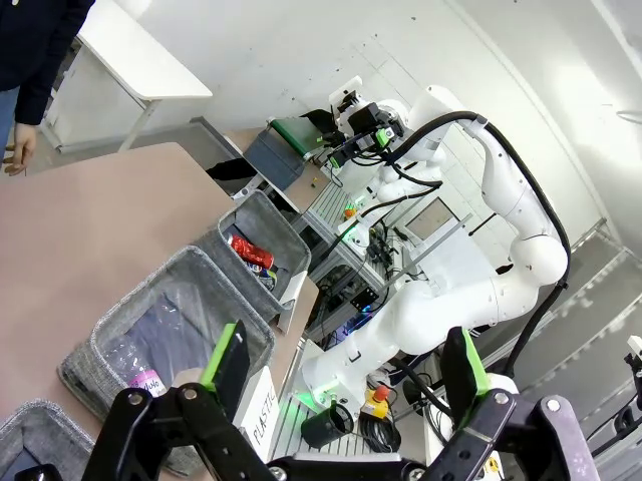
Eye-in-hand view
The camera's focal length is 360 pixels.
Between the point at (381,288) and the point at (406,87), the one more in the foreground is the point at (381,288).
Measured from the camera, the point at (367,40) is 9.2 ft away.
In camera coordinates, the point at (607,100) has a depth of 7.0 ft.
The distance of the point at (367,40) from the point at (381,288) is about 7.1 ft.
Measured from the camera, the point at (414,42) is 8.9 ft away.
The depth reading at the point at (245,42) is 9.1 ft.
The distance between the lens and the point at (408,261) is 8.1 ft.
